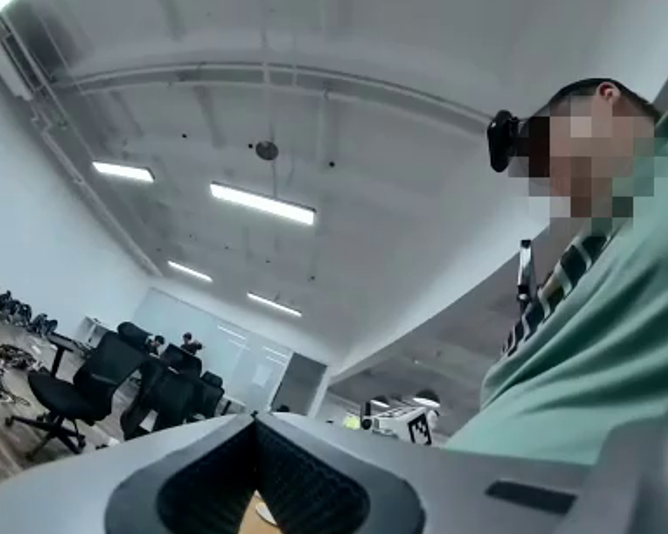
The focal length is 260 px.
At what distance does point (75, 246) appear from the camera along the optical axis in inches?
136.51

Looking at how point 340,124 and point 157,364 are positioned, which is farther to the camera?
point 340,124

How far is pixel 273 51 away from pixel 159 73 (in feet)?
4.717

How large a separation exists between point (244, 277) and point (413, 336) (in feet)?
14.642

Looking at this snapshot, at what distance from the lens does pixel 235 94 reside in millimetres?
2407

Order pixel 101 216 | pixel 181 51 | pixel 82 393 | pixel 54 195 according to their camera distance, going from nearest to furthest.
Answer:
pixel 82 393 < pixel 181 51 < pixel 54 195 < pixel 101 216

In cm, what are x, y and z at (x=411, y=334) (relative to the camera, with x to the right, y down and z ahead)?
(76.5, 64.2, 258.2)

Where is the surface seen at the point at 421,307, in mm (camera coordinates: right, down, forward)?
(829, 363, 2521)

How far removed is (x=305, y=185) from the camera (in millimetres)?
3436

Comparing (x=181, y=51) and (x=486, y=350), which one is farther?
(x=486, y=350)

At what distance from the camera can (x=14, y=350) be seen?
55.82 inches

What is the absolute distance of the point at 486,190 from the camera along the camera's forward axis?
76.77 inches

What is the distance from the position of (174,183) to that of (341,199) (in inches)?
117.29

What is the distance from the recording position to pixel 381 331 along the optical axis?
3627 millimetres

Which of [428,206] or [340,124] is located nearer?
[340,124]

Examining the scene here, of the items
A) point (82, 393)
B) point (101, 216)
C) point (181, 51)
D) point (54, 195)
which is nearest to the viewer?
point (82, 393)

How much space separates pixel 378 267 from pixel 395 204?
143.6 cm

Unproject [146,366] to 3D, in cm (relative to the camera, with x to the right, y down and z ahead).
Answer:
(-135.2, 75.4, 153.0)

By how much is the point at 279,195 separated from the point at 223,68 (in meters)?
1.966

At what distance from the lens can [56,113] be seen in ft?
6.843

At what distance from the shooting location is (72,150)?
2.609m

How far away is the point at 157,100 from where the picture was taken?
2509 millimetres

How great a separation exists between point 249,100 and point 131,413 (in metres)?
3.167
